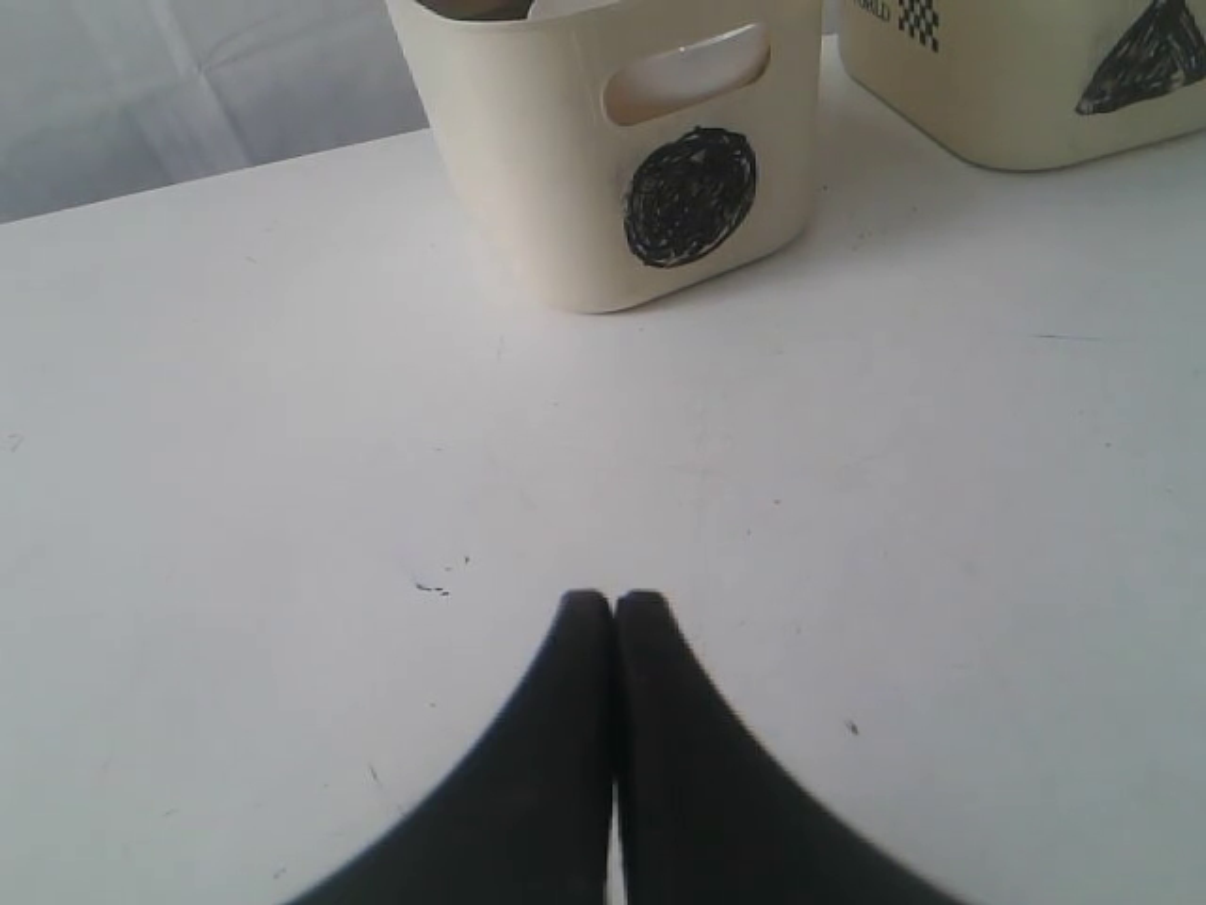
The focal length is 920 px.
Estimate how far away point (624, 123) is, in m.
0.395
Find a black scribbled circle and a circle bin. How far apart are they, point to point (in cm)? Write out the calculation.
Black scribbled circle: pixel (692, 189), depth ≈ 42.9 cm
Circle bin: pixel (622, 187), depth ≈ 41.4 cm
Offset across the image ≈ 3.3 cm
Depth offset = 42.9 - 41.4 = 1.5 cm
Total distance = √(offset across the image² + depth offset²) = √(3.3² + 1.5²) = 3.6 cm
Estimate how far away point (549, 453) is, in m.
0.393
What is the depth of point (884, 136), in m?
0.570
